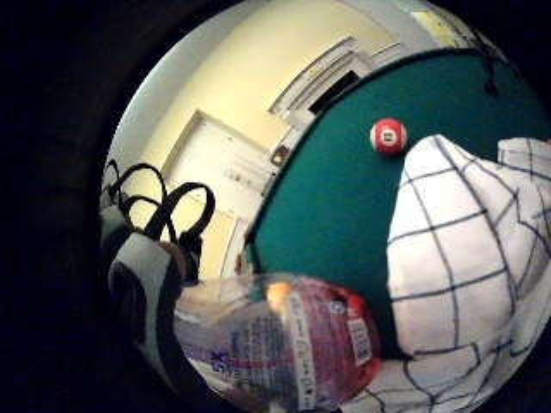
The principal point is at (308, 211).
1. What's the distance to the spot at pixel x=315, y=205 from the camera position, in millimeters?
309 millimeters.
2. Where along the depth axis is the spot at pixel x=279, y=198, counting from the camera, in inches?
Close to 24.2 inches.
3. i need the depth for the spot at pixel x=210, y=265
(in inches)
Close to 86.6 inches.
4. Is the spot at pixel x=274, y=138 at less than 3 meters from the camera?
yes
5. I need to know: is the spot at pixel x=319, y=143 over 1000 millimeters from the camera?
no
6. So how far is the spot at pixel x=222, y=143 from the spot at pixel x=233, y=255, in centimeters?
Best guess: 253.1 centimeters.
